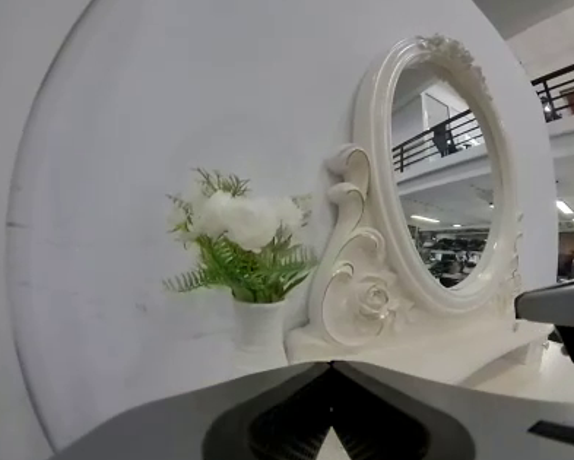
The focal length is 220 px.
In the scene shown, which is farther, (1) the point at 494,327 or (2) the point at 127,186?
(1) the point at 494,327

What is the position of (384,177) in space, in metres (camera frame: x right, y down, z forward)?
(0.152, -0.086, 0.322)

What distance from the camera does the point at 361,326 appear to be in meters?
0.313

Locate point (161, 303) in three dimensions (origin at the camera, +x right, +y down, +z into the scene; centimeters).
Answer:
(-18.4, 10.1, 29.7)

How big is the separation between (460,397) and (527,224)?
0.826 metres

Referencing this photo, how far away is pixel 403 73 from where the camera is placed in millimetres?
387

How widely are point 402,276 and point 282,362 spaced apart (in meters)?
0.240

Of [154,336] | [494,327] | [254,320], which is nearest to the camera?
[254,320]

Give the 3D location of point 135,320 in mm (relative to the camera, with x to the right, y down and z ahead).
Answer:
(-228, 127, 286)

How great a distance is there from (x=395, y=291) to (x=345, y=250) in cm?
12.4

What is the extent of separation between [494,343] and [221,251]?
518 millimetres

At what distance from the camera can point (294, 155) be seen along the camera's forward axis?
0.348 m

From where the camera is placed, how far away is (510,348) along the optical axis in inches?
10.05

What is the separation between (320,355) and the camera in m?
0.300

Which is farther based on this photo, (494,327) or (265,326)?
(494,327)

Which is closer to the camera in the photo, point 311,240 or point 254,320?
point 254,320

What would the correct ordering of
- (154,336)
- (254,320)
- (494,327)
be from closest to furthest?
1. (254,320)
2. (154,336)
3. (494,327)

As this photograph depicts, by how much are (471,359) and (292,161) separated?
1.452 ft

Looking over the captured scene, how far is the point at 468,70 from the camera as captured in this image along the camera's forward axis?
0.408 metres

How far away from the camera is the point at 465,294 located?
36.1 centimetres

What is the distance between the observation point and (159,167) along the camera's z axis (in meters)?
0.305

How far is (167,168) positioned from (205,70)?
0.174 meters

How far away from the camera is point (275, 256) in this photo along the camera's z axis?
0.222 metres
